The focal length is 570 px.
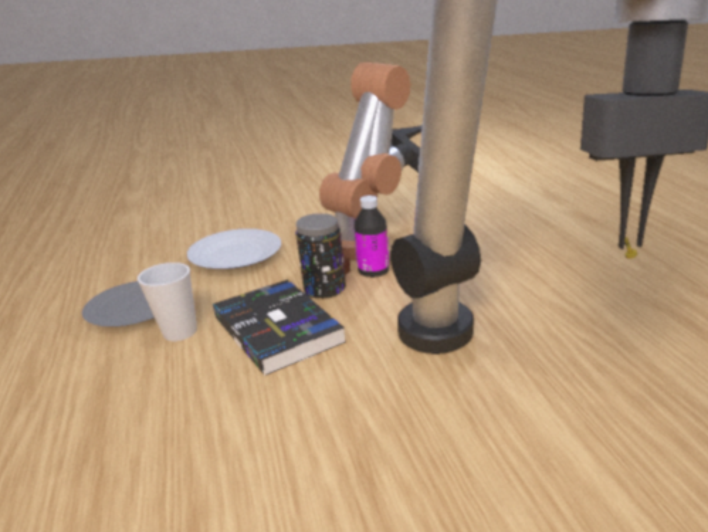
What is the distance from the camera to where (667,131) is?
1.556ft

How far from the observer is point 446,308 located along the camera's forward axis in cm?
86.9

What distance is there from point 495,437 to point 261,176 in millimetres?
1195

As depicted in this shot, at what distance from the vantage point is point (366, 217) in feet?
3.522

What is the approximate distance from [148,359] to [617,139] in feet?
2.483

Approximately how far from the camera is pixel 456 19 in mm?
640

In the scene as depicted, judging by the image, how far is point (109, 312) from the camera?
1066mm

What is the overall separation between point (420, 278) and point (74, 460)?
0.501 meters

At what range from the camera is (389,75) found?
3.648 feet

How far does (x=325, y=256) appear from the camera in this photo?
1.015 metres

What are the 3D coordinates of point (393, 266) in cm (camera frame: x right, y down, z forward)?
(6.2, 0.1, 88.3)

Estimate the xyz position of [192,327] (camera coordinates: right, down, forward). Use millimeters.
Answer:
(-263, 102, 979)

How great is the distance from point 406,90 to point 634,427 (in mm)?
771

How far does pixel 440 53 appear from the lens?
2.196 ft

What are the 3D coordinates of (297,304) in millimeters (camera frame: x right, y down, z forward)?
(-94, 67, 993)

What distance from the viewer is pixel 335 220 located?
40.20 inches

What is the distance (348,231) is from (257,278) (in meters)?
0.203
